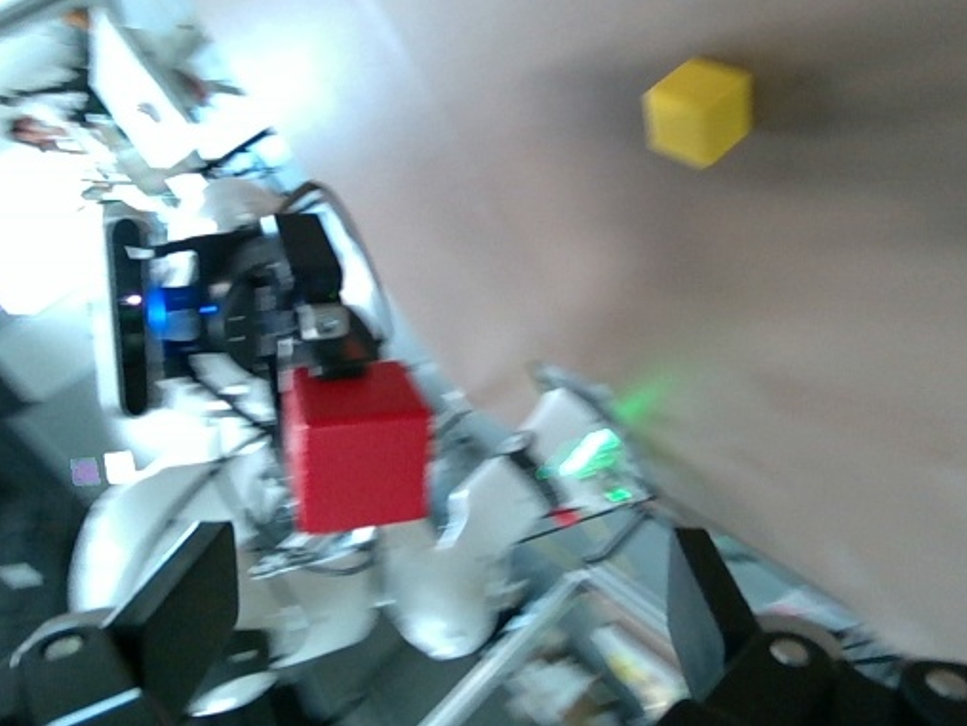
[request] Tell me the sideways distance I'd have to cover to line up with the red block at [356, 446].
a) 5 cm left
b) 5 cm right
[reply] a
[request] How much does the wrist need to advance for the fingertips to be even with the red block at [356, 446]?
a) 9 cm
b) 14 cm
c) 6 cm
[reply] b
